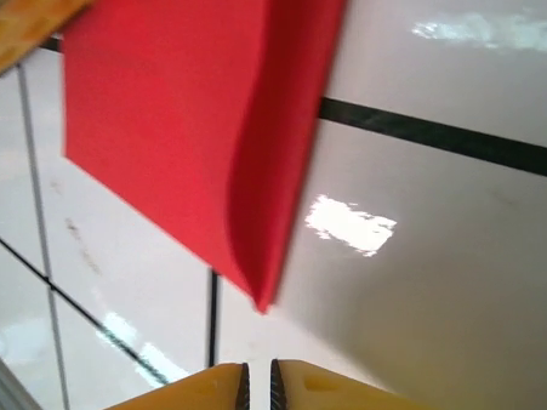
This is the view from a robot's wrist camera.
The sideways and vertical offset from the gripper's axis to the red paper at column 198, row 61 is 1.4 centimeters to the left and 5.4 centimeters up.
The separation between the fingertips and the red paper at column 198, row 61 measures 6.9 centimeters.
